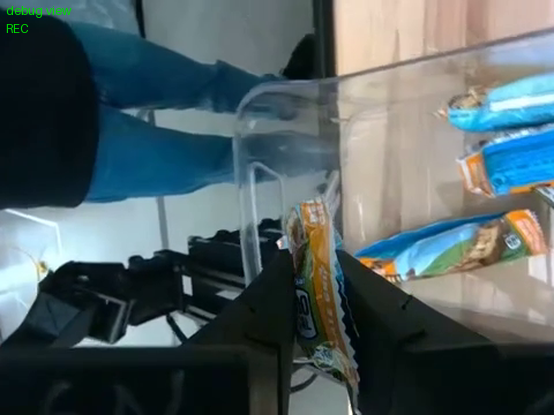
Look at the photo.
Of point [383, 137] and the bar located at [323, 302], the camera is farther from point [383, 137].
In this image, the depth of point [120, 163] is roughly 705 mm.
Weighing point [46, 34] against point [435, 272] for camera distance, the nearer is point [435, 272].
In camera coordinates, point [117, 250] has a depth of 2313 mm.
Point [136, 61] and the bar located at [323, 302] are 774 mm apart.
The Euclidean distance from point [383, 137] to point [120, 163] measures 568 mm.
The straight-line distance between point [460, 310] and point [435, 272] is 48 mm.
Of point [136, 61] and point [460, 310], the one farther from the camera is point [136, 61].
